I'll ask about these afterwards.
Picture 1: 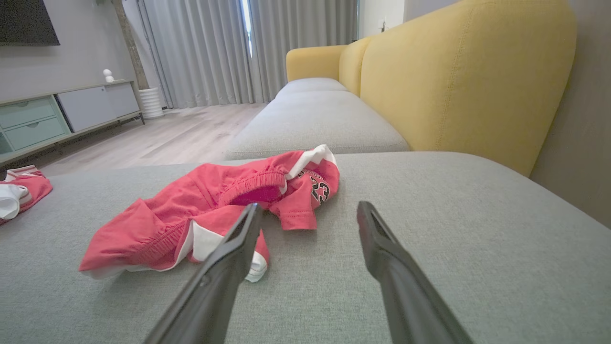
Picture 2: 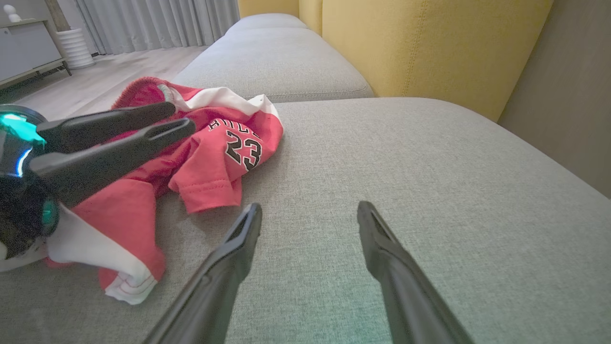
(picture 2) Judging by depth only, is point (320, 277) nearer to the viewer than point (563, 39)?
yes
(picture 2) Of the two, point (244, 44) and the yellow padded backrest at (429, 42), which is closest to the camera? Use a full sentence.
Looking at point (244, 44) and the yellow padded backrest at (429, 42), the camera sits closer to the yellow padded backrest at (429, 42).
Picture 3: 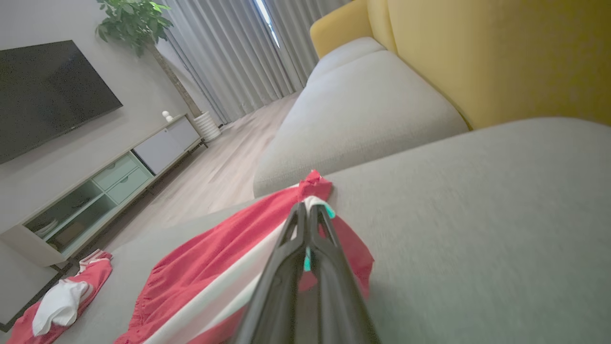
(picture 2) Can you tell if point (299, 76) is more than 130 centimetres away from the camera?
no
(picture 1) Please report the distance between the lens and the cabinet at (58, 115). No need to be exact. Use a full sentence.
The cabinet at (58, 115) has a depth from the camera of 177 centimetres.
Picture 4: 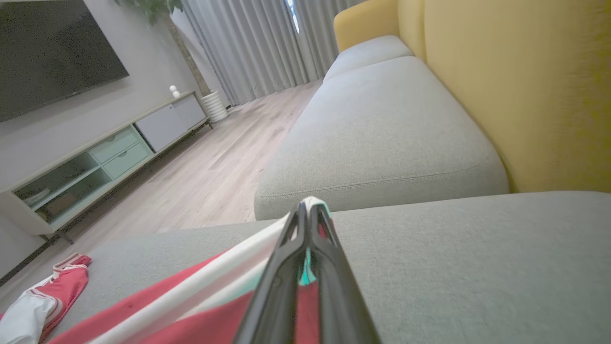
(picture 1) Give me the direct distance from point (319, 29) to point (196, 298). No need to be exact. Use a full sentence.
distance from point (319, 29) to point (196, 298) is roughly 384 centimetres
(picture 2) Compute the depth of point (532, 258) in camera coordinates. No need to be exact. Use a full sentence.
The depth of point (532, 258) is 16 centimetres.
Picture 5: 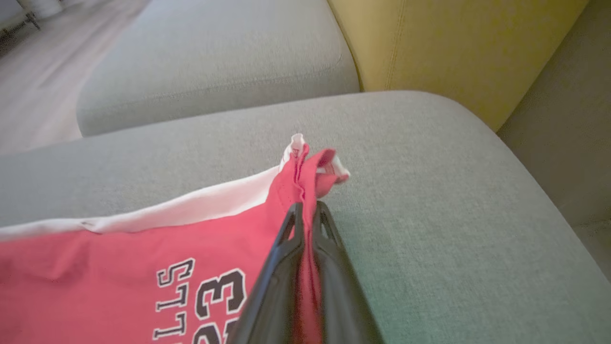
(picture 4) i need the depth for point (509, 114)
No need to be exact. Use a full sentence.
From the lens, point (509, 114) is about 43 centimetres away.
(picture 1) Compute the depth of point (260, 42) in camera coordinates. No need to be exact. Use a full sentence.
The picture puts point (260, 42) at a depth of 326 centimetres.
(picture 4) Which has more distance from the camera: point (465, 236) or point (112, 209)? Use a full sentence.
Given point (112, 209) and point (465, 236), the farther one from the lens is point (112, 209).
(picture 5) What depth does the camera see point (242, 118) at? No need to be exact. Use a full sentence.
Point (242, 118) sits 31 centimetres from the camera.
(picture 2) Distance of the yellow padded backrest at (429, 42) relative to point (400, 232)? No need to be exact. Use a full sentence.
The estimated distance from the yellow padded backrest at (429, 42) to point (400, 232) is 48 centimetres.
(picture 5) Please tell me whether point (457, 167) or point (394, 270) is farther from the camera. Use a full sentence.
Looking at point (457, 167) and point (394, 270), the one further back is point (457, 167).
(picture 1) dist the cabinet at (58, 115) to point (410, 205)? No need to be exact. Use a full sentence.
The distance separating the cabinet at (58, 115) and point (410, 205) is roughly 264 centimetres.
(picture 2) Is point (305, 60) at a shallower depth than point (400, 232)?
no
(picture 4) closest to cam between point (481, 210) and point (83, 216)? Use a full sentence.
Checking point (481, 210) against point (83, 216), the one with less depth is point (481, 210).
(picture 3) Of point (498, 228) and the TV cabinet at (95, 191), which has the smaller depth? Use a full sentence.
In the depth comparison of point (498, 228) and the TV cabinet at (95, 191), the closer one is point (498, 228).
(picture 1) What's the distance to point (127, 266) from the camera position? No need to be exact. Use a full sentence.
The estimated depth of point (127, 266) from the camera is 22 centimetres.
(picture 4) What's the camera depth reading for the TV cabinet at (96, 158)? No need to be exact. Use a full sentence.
Looking through the camera, the TV cabinet at (96, 158) is about 178 centimetres away.
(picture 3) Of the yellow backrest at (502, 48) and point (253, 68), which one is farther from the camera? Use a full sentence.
Measured from the camera, the farther of point (253, 68) and the yellow backrest at (502, 48) is point (253, 68).
